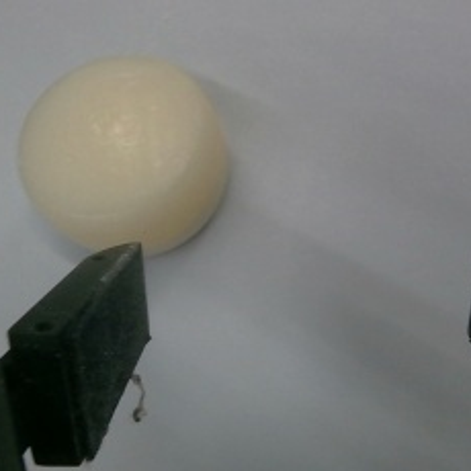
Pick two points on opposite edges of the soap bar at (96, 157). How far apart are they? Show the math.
Real span ≈ 6.5 cm
Edges: (19, 157), (228, 157)
Span in the image = 228 - 19 = 209 px
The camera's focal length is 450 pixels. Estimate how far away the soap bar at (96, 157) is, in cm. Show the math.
Distance from the camera = focal length · real span / span in the image = 450 · 6.5 / 209 = 14.0 cm
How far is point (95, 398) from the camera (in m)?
0.071
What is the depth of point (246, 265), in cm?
15.7
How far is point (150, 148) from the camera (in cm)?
13.3
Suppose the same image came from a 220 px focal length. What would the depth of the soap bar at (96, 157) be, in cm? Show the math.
Distance from the camera = focal length · real span / span in the image = 220 · 6.5 / 209 = 6.8 cm
